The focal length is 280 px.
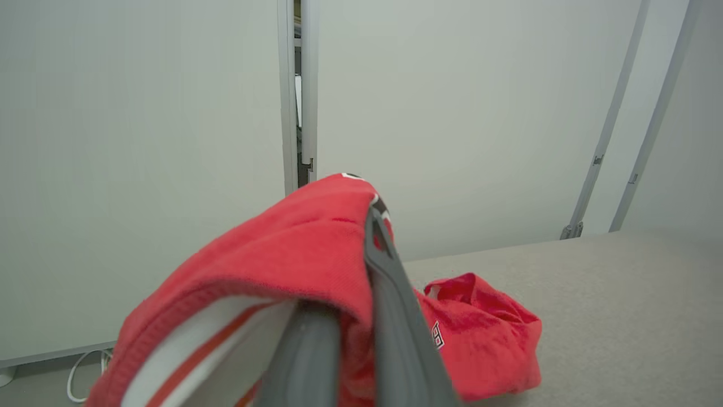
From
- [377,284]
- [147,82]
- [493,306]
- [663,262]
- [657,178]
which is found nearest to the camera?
[377,284]

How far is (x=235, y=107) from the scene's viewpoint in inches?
21.58

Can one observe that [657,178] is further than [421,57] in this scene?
Yes

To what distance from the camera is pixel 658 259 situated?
1.848 ft

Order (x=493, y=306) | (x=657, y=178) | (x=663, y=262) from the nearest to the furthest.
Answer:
(x=493, y=306)
(x=663, y=262)
(x=657, y=178)

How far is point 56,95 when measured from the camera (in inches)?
17.26

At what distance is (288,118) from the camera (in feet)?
1.95

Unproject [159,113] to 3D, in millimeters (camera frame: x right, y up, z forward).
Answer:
(-373, 165, 505)

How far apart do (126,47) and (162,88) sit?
0.08 m

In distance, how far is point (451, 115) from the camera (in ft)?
2.34

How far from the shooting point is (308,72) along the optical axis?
22.41 inches

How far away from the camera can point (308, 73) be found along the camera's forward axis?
57.0cm

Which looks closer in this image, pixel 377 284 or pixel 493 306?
pixel 377 284

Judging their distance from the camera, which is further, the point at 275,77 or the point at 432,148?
the point at 432,148

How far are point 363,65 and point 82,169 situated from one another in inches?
22.96

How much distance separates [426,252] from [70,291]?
896mm

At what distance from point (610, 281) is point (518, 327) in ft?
1.23

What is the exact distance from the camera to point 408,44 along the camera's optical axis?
606 millimetres

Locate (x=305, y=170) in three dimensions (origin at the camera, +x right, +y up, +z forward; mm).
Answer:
(-126, 74, 655)

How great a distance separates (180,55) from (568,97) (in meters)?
1.02

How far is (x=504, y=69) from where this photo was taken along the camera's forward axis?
712 mm

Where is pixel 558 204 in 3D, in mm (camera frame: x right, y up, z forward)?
(758, -12, 1029)

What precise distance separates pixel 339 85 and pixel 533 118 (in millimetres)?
603
